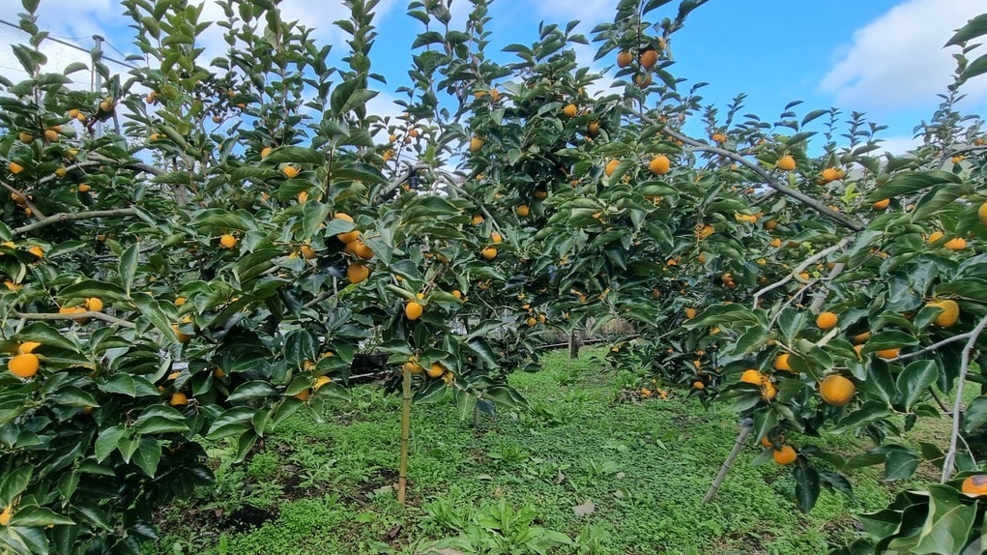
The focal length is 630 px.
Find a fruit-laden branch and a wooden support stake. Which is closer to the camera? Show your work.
Fruit-laden branch: at (768, 179), depth ≈ 243.3 cm
Wooden support stake: at (404, 434), depth ≈ 310.7 cm
Compare the depths: 243.3 < 310.7
Closer: fruit-laden branch
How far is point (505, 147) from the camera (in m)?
2.857
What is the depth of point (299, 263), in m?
1.764
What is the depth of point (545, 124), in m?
2.818
